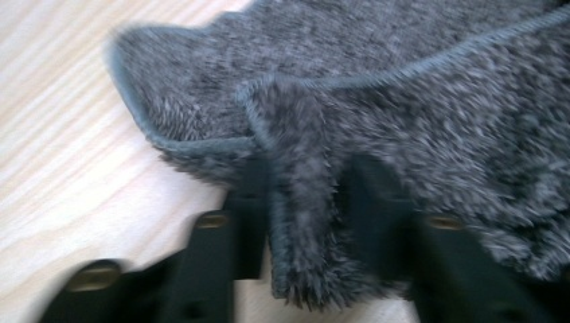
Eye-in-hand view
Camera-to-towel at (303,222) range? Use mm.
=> 97 millimeters
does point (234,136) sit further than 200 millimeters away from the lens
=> No
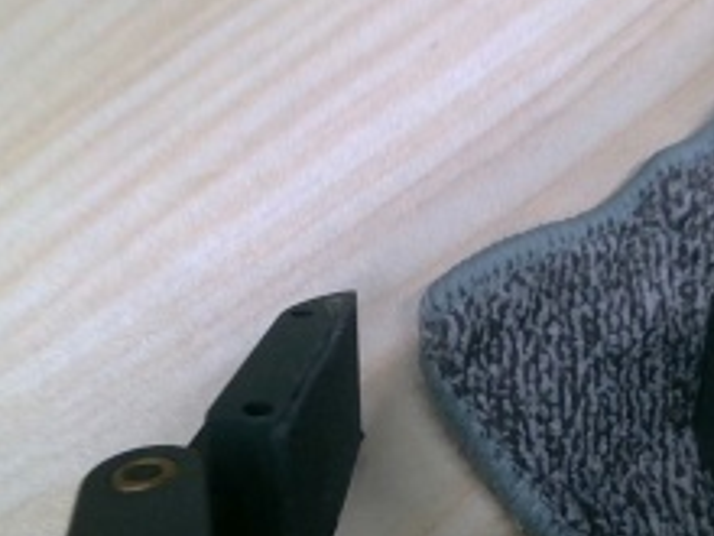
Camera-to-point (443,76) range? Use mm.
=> 131 millimeters
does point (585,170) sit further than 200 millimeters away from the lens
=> No
